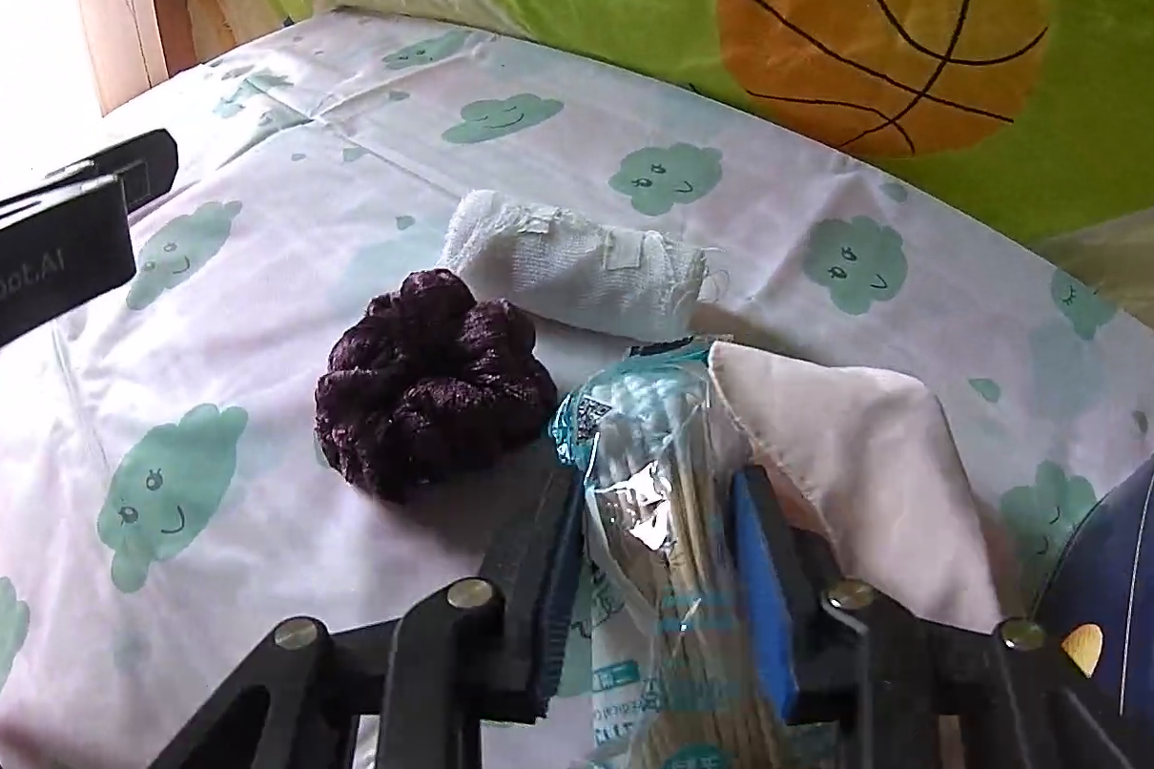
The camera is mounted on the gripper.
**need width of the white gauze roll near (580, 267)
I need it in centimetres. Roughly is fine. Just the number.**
3

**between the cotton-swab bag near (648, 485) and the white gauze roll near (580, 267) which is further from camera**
white gauze roll

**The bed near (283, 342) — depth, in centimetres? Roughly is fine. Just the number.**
16

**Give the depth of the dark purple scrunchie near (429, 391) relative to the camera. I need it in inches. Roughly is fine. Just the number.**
5

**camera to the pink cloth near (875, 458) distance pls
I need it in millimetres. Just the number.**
115

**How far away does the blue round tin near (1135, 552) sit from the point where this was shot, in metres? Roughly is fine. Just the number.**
0.10

